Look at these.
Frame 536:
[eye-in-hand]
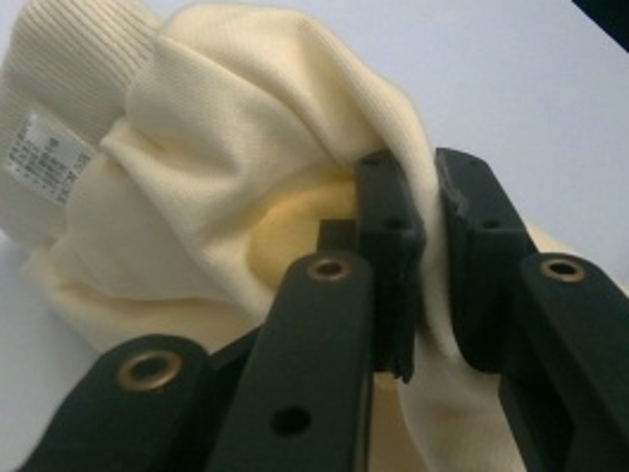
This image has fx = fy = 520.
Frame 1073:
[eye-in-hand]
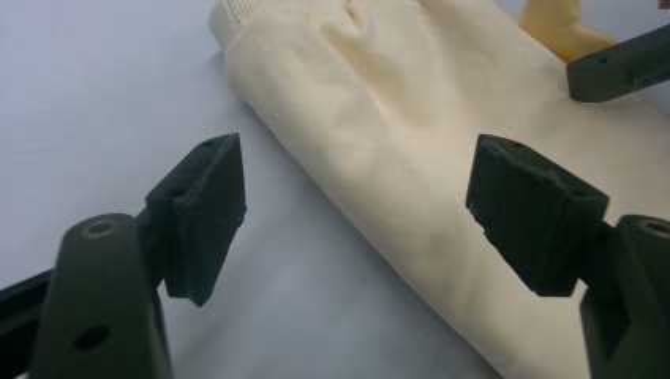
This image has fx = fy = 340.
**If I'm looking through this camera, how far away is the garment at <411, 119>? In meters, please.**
0.154 metres

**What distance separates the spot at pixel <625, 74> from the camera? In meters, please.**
0.135 metres

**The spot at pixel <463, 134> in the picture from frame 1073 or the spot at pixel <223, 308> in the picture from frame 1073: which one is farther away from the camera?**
the spot at pixel <463, 134> in the picture from frame 1073

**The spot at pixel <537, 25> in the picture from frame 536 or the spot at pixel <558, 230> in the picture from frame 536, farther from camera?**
the spot at pixel <537, 25> in the picture from frame 536

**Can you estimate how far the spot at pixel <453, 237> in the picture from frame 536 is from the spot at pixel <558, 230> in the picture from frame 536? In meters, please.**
0.224 metres

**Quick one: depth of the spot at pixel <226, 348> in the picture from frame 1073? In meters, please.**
0.123 metres

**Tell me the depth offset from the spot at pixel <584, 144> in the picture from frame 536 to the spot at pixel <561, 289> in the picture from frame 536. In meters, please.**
-0.270 metres

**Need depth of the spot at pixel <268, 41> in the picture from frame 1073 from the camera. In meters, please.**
0.127 metres

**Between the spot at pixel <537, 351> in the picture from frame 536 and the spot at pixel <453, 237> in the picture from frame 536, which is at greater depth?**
the spot at pixel <453, 237> in the picture from frame 536

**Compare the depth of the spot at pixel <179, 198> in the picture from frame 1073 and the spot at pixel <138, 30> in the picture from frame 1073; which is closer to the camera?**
the spot at pixel <179, 198> in the picture from frame 1073

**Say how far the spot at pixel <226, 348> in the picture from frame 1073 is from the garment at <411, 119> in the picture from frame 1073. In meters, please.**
0.119 metres

